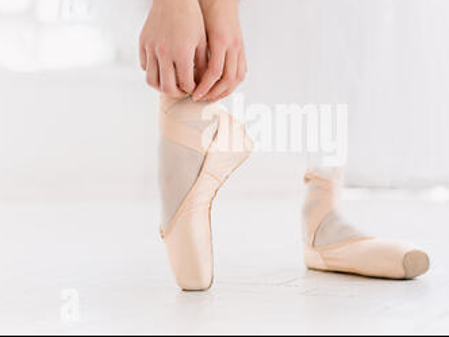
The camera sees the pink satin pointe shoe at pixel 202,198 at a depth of 5.4 ft.
